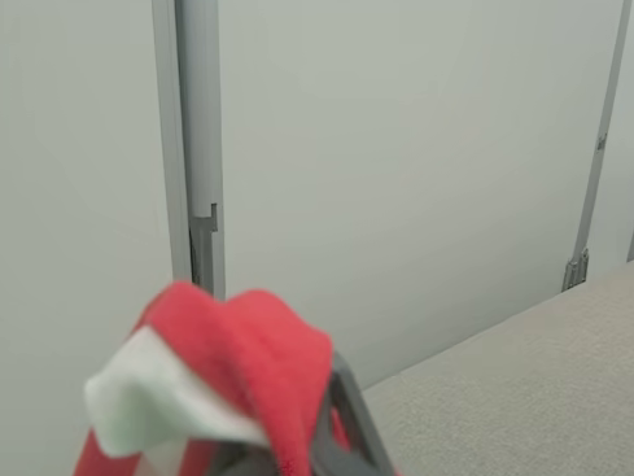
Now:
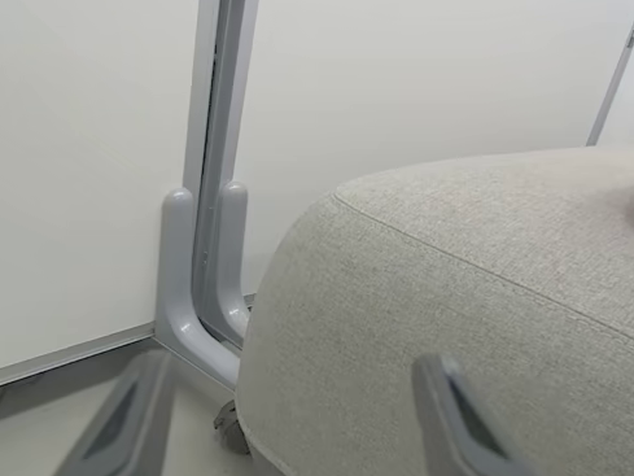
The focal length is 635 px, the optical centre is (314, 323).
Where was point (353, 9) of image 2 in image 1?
[312, 230]
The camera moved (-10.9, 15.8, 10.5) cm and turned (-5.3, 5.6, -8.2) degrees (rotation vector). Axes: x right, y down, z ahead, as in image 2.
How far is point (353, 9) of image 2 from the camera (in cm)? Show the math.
Same point in image 1: (312, 230)
Lens distortion: small
Without the rotation = (312, 230) rotated by (5.3, -5.6, 8.2) degrees = (267, 165)
Parallax in y = 165 − 9 = 156 px
Pixels from centre = 165 − 323 = -158 px
Depth = (focal length × move down − pixels from centre × move ahead) / parallax = (635 × 15.8 − (-158) × 10.5) / 156 = (10033 − (-1659)) / 156 = 11692 / 156 = 74.9 cm
